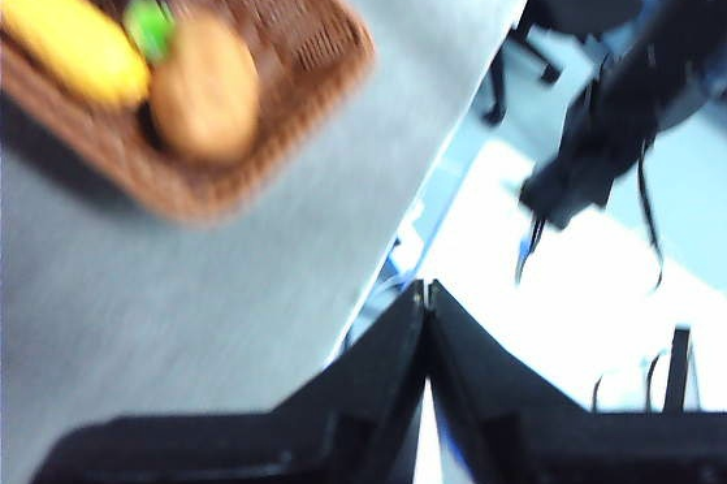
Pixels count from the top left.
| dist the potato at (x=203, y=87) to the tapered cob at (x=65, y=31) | 78 millimeters |
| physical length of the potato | 97 millimeters |
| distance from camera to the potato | 369 millimeters |
